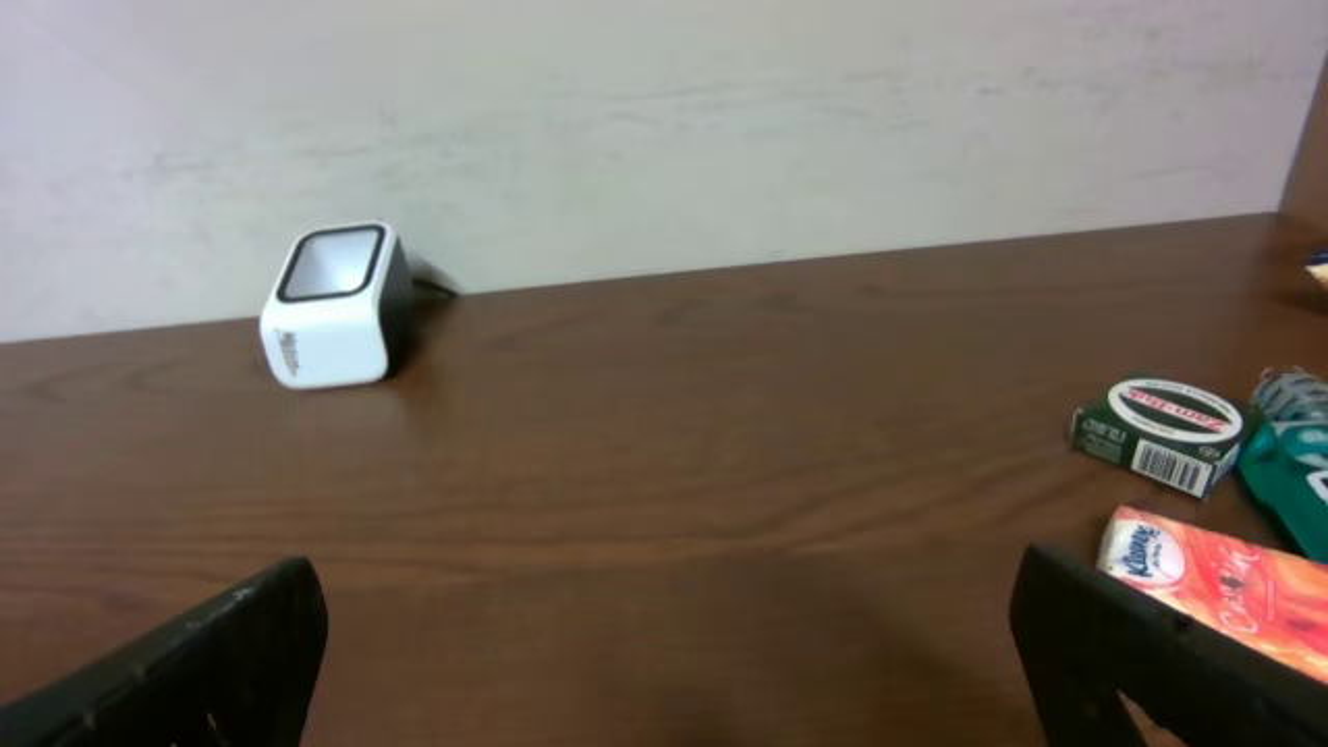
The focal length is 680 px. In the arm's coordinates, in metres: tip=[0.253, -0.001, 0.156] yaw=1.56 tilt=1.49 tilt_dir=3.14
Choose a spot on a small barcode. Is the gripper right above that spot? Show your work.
Small barcode: at (1158, 463)
Going straight down, the gripper lands: below the image
Offset right in the image ≈ 0.228 m
Offset up in the image ≈ 0.199 m
Image right, in the arm's axes = (cos(yaw), sin(yaw)) = (cos(1.56), sin(1.56)) = (0.011, 1.000)
Image up, in the arm's axes = (-sin(yaw), cos(yaw)) = (-1.000, 0.011)
Move = offset right · image right + offset up · image up = 0.228 · (0.011, 1.000) + 0.199 · (-1.000, 0.011) = (-0.196, 0.230) m
Target = tip + move = (0.253, -0.001) + (-0.196, 0.230) = (0.057, 0.229) m
Length of the move = √((-0.196)² + 0.230²) = 0.302 m
Lined up (within 0.02 m)? 0.302 ≥ 0.02, so no
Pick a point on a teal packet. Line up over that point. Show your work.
Teal packet: at (1283, 459)
Going straight down, the gripper lands: below the image
Offset right in the image ≈ 0.266 m
Offset up in the image ≈ 0.179 m
Image right, in the arm's axes = (cos(yaw), sin(yaw)) = (cos(1.56), sin(1.56)) = (0.011, 1.000)
Image up, in the arm's axes = (-sin(yaw), cos(yaw)) = (-1.000, 0.011)
Move = offset right · image right + offset up · image up = 0.266 · (0.011, 1.000) + 0.179 · (-1.000, 0.011) = (-0.176, 0.268) m
Target = tip + move = (0.253, -0.001) + (-0.176, 0.268) = (0.077, 0.267) m
Length of the move = √((-0.176)² + 0.268²) = 0.321 m
Lined up already (within 0.02 m)? 0.321 ≥ 0.02, so no
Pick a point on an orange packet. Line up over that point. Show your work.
Orange packet: at (1252, 590)
Going straight down, the gripper lands: below the image
Offset right in the image ≈ 0.206 m
Offset up in the image ≈ 0.113 m
Image right, in the arm's axes = (cos(yaw), sin(yaw)) = (cos(1.56), sin(1.56)) = (0.011, 1.000)
Image up, in the arm's axes = (-sin(yaw), cos(yaw)) = (-1.000, 0.011)
Move = offset right · image right + offset up · image up = 0.206 · (0.011, 1.000) + 0.113 · (-1.000, 0.011) = (-0.111, 0.207) m
Target = tip + move = (0.253, -0.001) + (-0.111, 0.207) = (0.142, 0.206) m
Length of the move = √((-0.111)² + 0.207²) = 0.235 m
Lined up already (within 0.02 m)? 0.235 ≥ 0.02, so no
